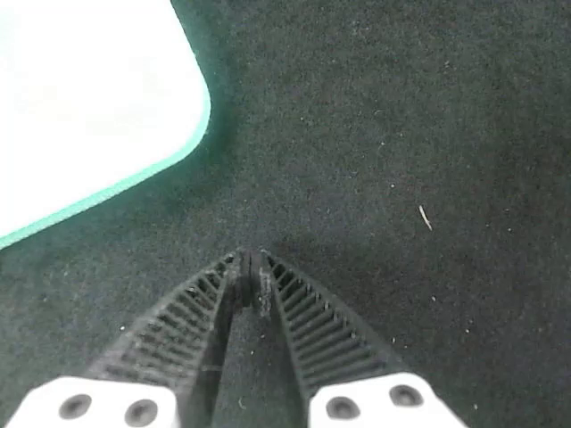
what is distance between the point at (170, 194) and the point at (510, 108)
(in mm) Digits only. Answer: 126
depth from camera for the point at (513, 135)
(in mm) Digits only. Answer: 147
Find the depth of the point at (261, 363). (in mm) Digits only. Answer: 137
